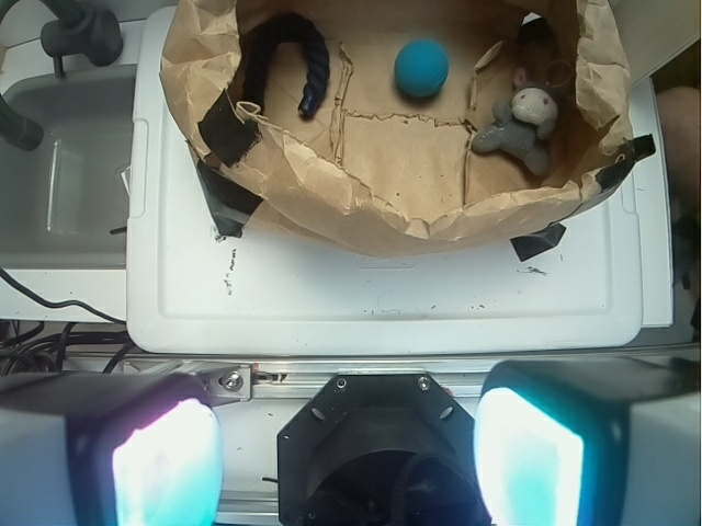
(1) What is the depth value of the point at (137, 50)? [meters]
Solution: Approximately 0.308 meters.
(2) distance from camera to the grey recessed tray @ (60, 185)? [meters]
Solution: Somewhere near 0.365 meters.
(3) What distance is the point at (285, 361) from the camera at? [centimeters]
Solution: Somewhere near 27.3 centimeters.
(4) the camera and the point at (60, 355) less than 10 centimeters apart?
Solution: no
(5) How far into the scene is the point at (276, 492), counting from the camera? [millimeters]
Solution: Estimated at 277 millimeters.
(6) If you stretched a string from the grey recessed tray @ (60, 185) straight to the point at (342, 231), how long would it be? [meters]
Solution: Estimated: 0.355 meters.
